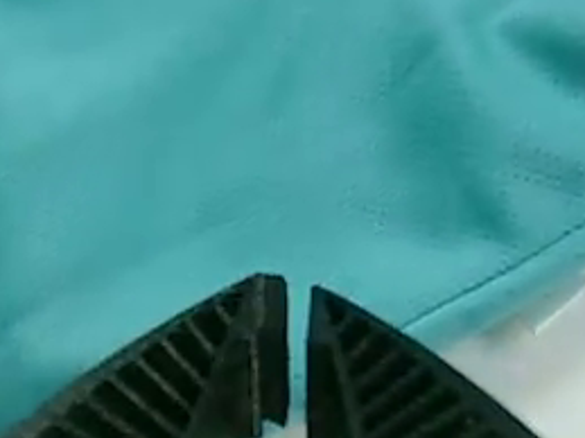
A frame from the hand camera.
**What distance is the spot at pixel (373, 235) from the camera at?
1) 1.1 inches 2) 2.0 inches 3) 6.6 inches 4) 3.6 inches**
3

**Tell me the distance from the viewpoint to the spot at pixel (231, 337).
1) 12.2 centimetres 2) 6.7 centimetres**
1

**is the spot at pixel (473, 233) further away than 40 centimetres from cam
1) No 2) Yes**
1

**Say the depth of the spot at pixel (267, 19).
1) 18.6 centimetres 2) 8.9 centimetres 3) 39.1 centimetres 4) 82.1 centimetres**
1

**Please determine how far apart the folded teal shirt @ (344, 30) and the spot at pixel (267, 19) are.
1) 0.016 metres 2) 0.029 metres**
1

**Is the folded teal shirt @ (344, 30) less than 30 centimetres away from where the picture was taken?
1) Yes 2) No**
1

